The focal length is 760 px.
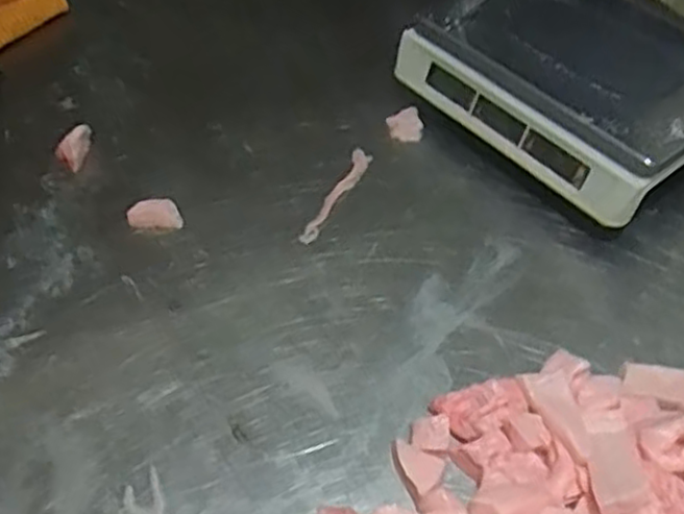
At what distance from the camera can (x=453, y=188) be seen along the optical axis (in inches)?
31.86

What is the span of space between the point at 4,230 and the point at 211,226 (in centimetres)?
20.2

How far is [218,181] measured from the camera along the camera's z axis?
797mm

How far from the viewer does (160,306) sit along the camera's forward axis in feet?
2.33

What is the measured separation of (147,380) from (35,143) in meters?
0.36

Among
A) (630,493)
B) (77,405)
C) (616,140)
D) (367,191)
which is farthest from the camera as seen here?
(367,191)

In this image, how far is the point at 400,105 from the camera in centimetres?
87.9

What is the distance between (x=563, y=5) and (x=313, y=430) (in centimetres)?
60.3

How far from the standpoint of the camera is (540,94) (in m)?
0.77

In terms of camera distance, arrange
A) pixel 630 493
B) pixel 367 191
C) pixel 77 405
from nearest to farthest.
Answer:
pixel 630 493 → pixel 77 405 → pixel 367 191

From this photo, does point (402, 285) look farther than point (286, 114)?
No

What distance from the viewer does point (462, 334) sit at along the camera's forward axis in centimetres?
68.7

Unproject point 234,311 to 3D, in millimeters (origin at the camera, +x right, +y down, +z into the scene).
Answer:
(-100, 51, 705)

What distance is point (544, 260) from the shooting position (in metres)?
0.75

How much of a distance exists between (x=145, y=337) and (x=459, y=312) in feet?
0.95

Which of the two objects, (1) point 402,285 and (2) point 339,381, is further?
(1) point 402,285

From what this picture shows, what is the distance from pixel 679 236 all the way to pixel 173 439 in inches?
21.18

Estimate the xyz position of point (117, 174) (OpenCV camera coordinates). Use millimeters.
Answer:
(-234, -86, 798)

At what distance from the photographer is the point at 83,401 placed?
64.4 cm

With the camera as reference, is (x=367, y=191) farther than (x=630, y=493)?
Yes

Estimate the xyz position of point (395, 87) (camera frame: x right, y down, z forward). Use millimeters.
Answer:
(63, -197, 886)

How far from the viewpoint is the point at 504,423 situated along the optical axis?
1.982ft

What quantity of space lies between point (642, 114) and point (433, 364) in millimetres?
328
